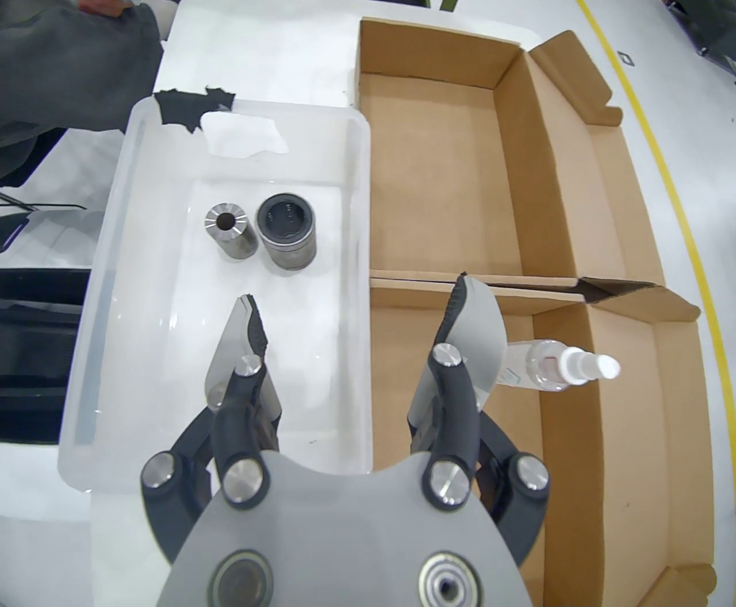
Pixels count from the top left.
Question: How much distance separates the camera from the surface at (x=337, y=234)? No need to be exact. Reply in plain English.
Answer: The surface at (x=337, y=234) sits 315 millimeters from the camera.

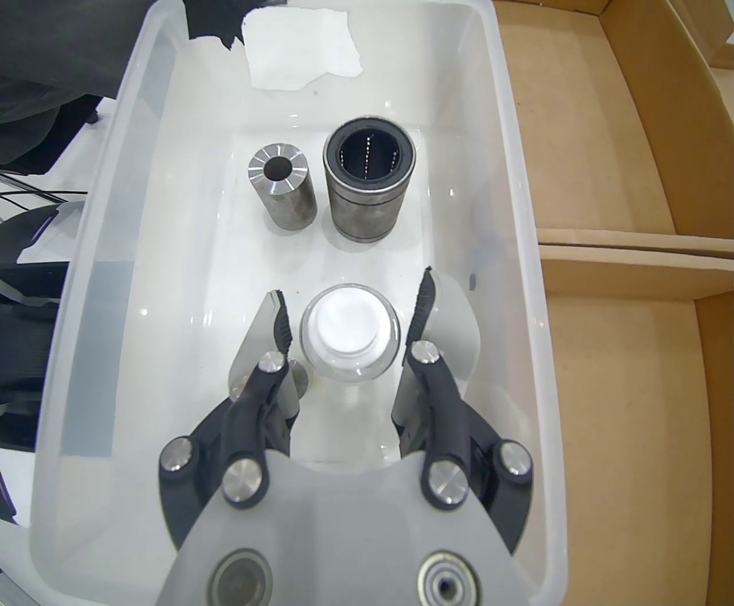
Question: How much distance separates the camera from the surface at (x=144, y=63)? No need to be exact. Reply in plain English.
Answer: The surface at (x=144, y=63) sits 134 millimeters from the camera.

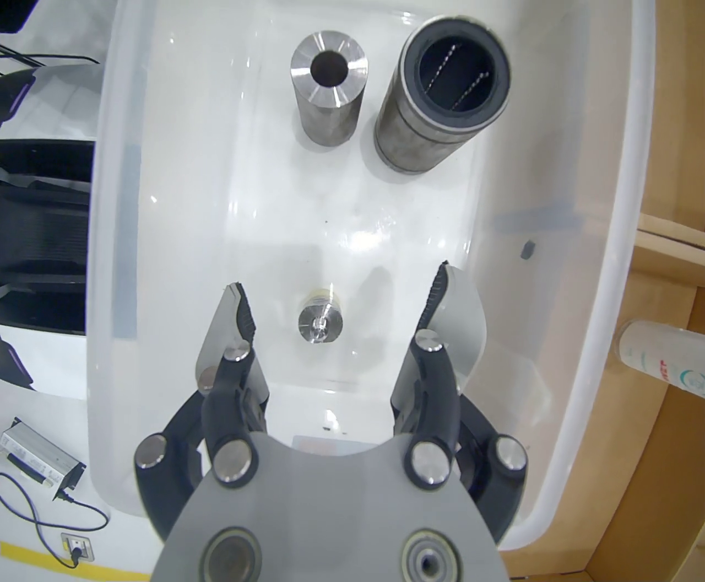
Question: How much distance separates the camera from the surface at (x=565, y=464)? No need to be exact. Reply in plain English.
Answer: The surface at (x=565, y=464) sits 104 millimeters from the camera.

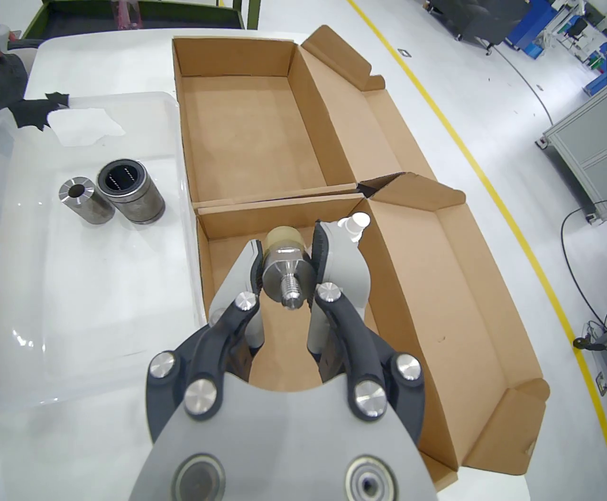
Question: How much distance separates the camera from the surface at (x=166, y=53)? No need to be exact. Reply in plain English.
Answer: The surface at (x=166, y=53) sits 421 millimeters from the camera.

